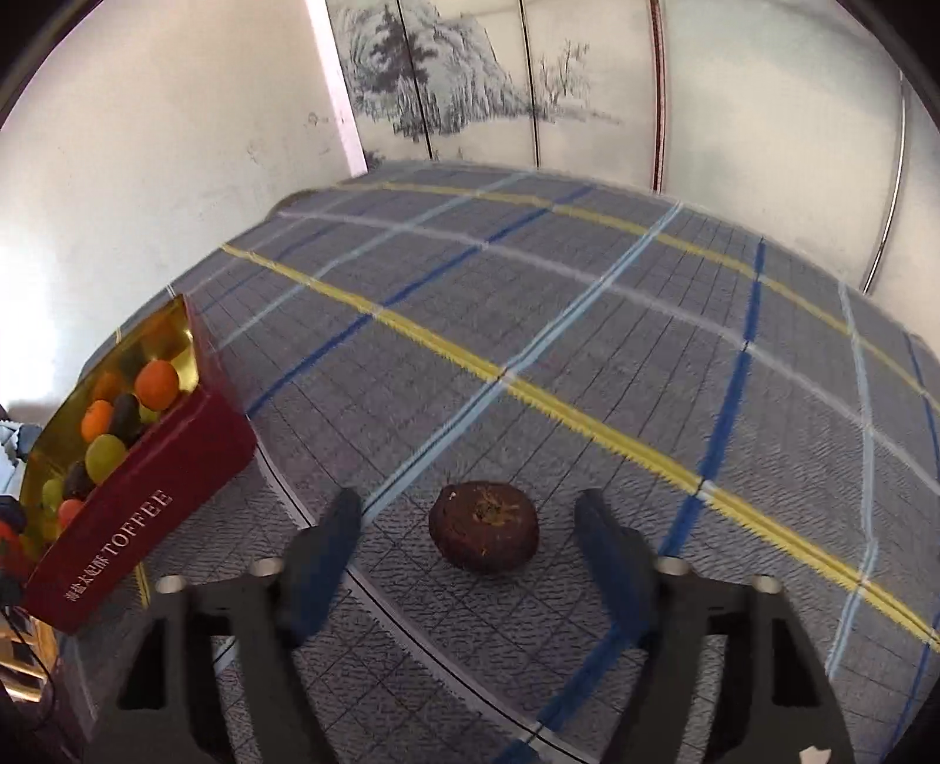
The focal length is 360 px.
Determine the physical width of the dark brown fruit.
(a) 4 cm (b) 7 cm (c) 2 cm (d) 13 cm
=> a
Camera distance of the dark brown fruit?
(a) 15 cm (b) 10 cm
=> b
